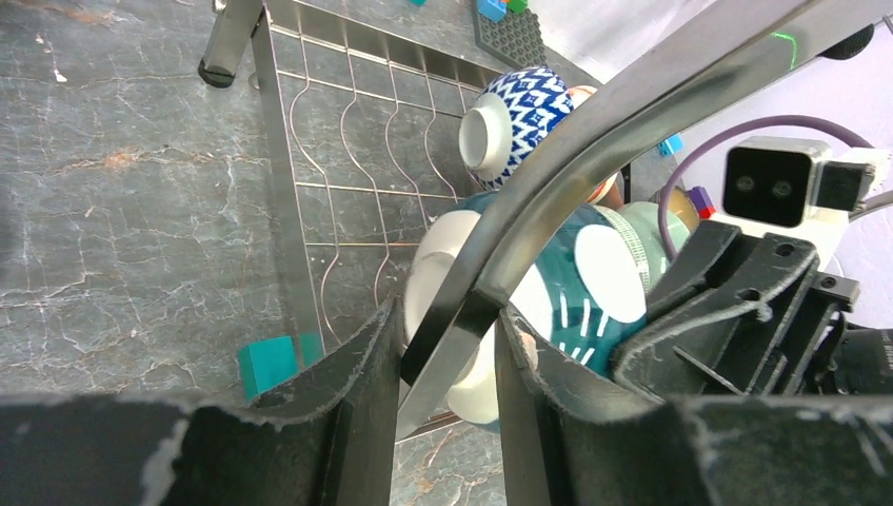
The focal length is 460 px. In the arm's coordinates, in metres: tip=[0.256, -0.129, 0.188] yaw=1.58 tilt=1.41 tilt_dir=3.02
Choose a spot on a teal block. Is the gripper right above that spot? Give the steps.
Teal block: at (268, 361)
Spot straight below the gripper: (447, 311)
Error right in the picture ≈ -0.010 m
Error up in the picture ≈ 0.014 m, ignoring height (the point only appears below the landing spot because of the viewpoint)
Picture right, in the arm's axes = (cos(yaw), sin(yaw)) = (cos(1.58), sin(1.58)) = (-0.009, 1.000)
Picture up, in the arm's axes = (-sin(yaw), cos(yaw)) = (-1.000, -0.009)
Move = error right * picture right + error up * picture up = -0.010 * (-0.009, 1.000) + 0.014 * (-1.000, -0.009) = (-0.014, -0.010) m
Target = tip + move = (0.256, -0.129) + (-0.014, -0.010) = (0.242, -0.139) m
Length of the move = sqrt((-0.014)^2 + (-0.010)^2) = 0.017 m
Lined up (within 0.02 m)? 0.017 < 0.02, so yes
